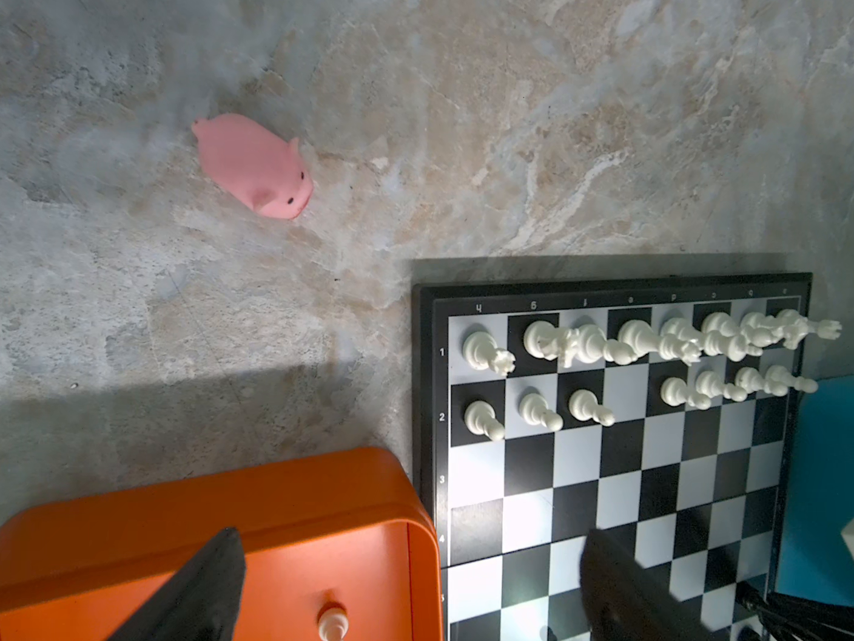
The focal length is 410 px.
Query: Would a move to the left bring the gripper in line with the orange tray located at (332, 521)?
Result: Yes.
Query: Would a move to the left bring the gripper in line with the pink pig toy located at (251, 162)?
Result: Yes.
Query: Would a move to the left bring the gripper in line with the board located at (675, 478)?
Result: No.
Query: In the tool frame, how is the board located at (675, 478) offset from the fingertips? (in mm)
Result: 172 millimeters right, 119 millimeters down, 128 millimeters forward.
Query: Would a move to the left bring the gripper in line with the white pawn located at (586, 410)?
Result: No.
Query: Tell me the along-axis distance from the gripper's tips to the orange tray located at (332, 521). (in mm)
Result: 48 millimeters.
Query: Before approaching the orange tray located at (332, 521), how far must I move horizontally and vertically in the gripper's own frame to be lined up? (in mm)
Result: 29 millimeters left, 52 millimeters down.
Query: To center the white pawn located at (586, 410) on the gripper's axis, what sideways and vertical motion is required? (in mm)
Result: 98 millimeters right, 56 millimeters down.
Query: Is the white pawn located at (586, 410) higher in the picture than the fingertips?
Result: Yes.
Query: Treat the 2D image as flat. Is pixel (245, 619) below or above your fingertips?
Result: Below.
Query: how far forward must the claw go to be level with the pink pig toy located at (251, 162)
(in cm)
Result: 10.9 centimeters.
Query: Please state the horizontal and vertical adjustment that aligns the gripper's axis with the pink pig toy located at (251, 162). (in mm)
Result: 61 millimeters left, 65 millimeters up.
